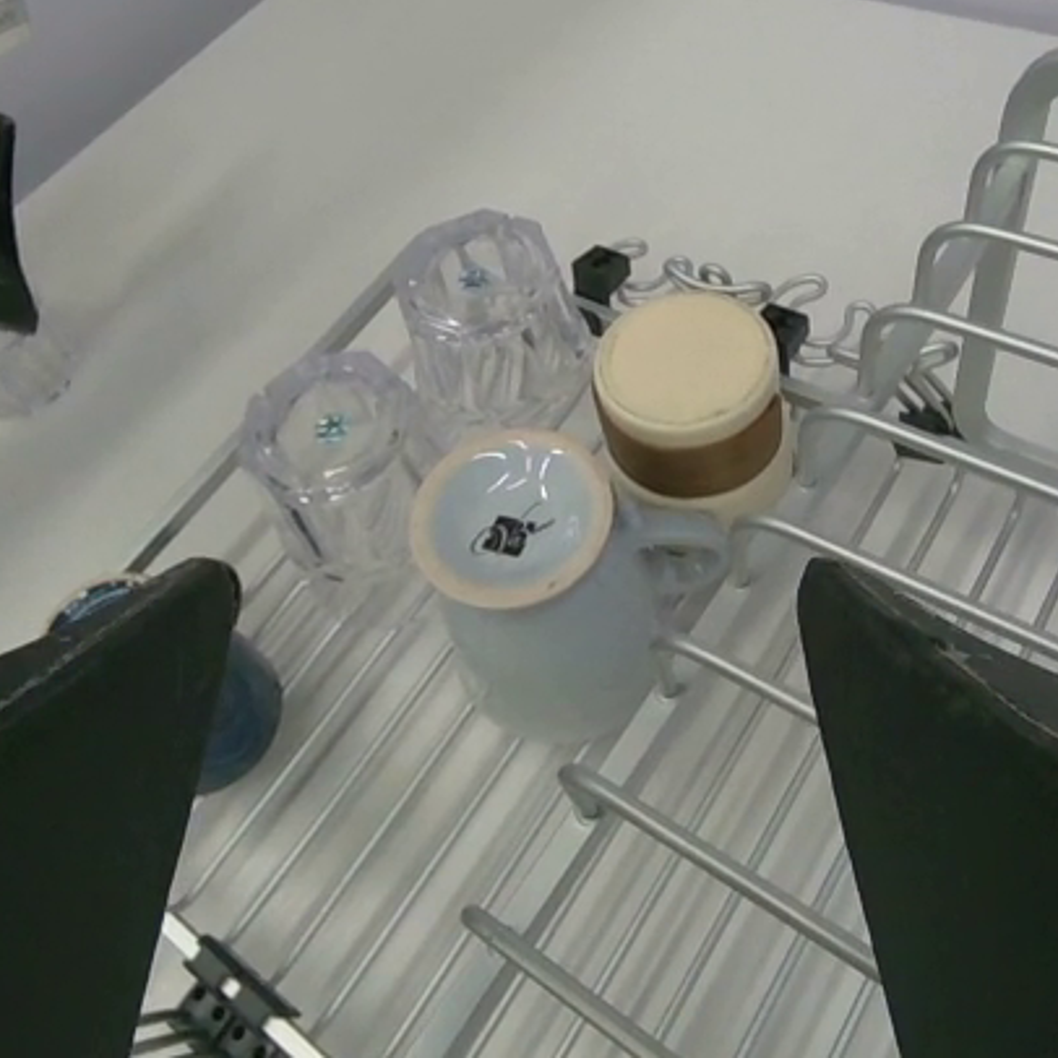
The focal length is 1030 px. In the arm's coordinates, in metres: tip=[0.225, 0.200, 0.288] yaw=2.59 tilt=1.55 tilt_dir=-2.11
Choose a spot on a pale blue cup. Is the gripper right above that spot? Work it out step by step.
Pale blue cup: pixel (553, 577)
Going straight down, the gripper lands at: (678, 974)
Gap right in the image ≈ -0.018 m
Gap up in the image ≈ 0.083 m
Image right, in the arm's axes = (cos(yaw), sin(yaw)) = (cos(2.59), sin(2.59)) = (-0.852, 0.524)
Image up, in the arm's axes = (-sin(yaw), cos(yaw)) = (-0.524, -0.852)
Move = gap right × image right + gap up × image up = -0.018 × (-0.852, 0.524) + 0.083 × (-0.524, -0.852) = (-0.028, -0.080) m
Target = tip + move = (0.225, 0.200) + (-0.028, -0.080) = (0.197, 0.120) m
Distance to move = √((-0.028)² + (-0.080)²) = 0.085 m
Lined up (within 0.02 m)? 0.085 ≥ 0.02, so no
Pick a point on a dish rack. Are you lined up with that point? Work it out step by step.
Dish rack: pixel (426, 882)
Going straight down, the gripper lands at: (678, 974)
Gap right in the image ≈ -0.095 m
Gap up in the image ≈ 0.038 m
Image right, in the arm's axes = (cos(yaw), sin(yaw)) = (cos(2.59), sin(2.59)) = (-0.852, 0.524)
Image up, in the arm's axes = (-sin(yaw), cos(yaw)) = (-0.524, -0.852)
Move = gap right × image right + gap up × image up = -0.095 × (-0.852, 0.524) + 0.038 × (-0.524, -0.852) = (0.061, -0.082) m
Target = tip + move = (0.225, 0.200) + (0.061, -0.082) = (0.286, 0.118) m
Distance to move = √(0.061² + (-0.082)²) = 0.102 m
Lined up (within 0.02 m)? 0.102 ≥ 0.02, so no
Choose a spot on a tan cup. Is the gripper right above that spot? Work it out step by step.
Tan cup: pixel (686, 394)
Going straight down, the gripper lands at: (678, 974)
Gap right in the image ≈ 0.028 m
Gap up in the image ≈ 0.153 m
Image right, in the arm's axes = (cos(yaw), sin(yaw)) = (cos(2.59), sin(2.59)) = (-0.852, 0.524)
Image up, in the arm's axes = (-sin(yaw), cos(yaw)) = (-0.524, -0.852)
Move = gap right × image right + gap up × image up = 0.028 × (-0.852, 0.524) + 0.153 × (-0.524, -0.852) = (-0.104, -0.116) m
Target = tip + move = (0.225, 0.200) + (-0.104, -0.116) = (0.121, 0.084) m
Distance to move = √((-0.104)² + (-0.116)²) = 0.156 m
Lined up (within 0.02 m)? 0.156 ≥ 0.02, so no
